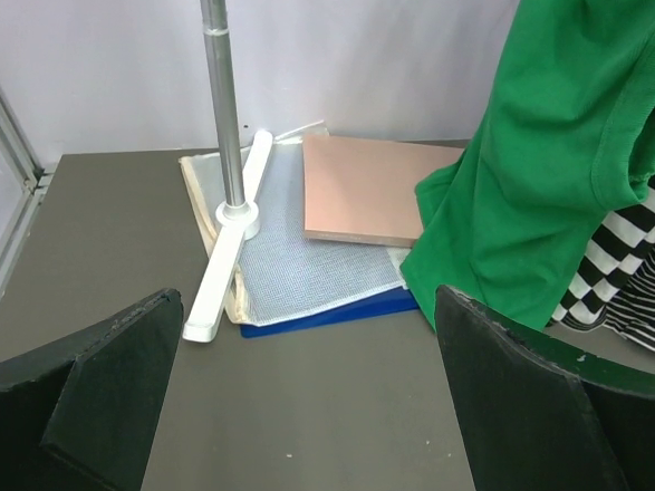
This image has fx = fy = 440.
### In the left-right direction, how far is the green fabric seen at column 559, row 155 from the fingers? Give it in mm.
Right: 194 millimeters.

### Give me the depth of the green fabric. Give it in mm.
Approx. 333 millimeters.

